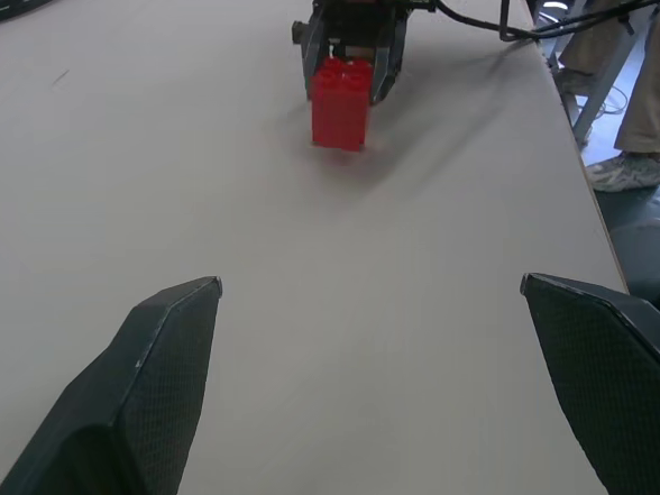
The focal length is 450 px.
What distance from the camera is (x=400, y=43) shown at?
285 mm

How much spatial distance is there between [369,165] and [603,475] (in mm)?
214

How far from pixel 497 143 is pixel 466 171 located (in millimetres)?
39

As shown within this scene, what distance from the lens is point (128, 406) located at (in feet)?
0.189

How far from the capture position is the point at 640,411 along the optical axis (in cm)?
6.5

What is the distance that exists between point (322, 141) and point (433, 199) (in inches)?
3.06

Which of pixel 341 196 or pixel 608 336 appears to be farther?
pixel 341 196

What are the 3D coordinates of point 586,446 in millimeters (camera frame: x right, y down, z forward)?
(45, 35, 76)

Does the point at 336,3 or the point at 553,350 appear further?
the point at 336,3

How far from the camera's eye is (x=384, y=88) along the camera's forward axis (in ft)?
0.903

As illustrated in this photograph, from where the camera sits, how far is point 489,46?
14.64 inches

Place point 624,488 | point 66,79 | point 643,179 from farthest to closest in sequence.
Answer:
point 643,179
point 66,79
point 624,488

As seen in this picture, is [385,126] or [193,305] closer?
[193,305]

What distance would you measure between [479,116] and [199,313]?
0.274 metres

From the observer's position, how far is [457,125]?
296 millimetres

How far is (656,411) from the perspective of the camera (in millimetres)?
62

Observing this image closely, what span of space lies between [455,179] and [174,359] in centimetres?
22.0

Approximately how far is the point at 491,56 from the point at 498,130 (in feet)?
0.345

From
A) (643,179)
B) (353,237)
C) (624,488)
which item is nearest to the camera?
(624,488)

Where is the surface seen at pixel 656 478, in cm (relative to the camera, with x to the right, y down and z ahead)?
(4.6, 3.3, 6.2)

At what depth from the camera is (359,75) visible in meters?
0.258

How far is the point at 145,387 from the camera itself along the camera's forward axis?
0.062 metres

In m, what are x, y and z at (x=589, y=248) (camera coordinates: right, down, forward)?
(0.133, 0.001, 0.226)
